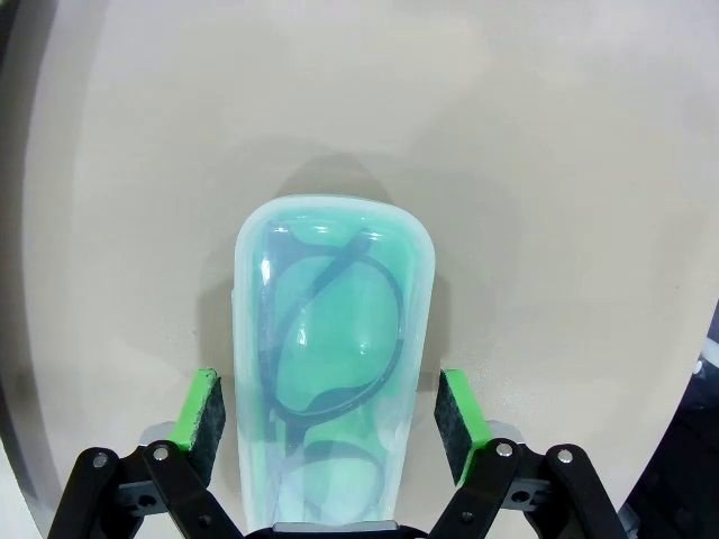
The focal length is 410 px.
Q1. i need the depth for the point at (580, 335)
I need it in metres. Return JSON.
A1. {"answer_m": 0.161}

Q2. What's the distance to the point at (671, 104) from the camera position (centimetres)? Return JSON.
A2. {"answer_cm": 13.7}

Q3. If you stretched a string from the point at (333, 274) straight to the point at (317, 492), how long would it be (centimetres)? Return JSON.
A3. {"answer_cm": 9.3}

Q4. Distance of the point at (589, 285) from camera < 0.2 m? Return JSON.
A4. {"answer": true}

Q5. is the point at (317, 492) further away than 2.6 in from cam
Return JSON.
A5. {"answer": true}

